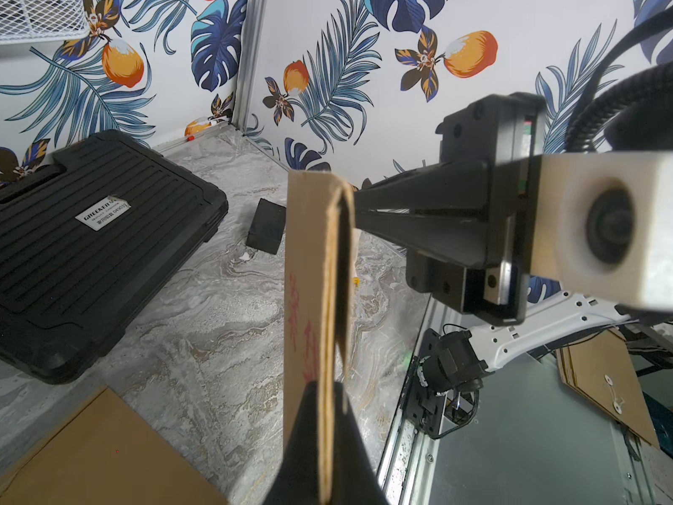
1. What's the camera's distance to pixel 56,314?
Depth: 0.341 m.
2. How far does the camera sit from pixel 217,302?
Its depth is about 0.508 m.
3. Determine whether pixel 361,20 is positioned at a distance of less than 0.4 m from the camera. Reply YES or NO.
NO
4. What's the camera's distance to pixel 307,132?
Approximately 0.788 m.
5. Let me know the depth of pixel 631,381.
0.814 m.
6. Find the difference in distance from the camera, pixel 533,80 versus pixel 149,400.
Close to 0.105 m.
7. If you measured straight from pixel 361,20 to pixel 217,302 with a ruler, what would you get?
Approximately 0.610 m.
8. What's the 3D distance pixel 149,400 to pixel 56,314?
About 0.157 m.
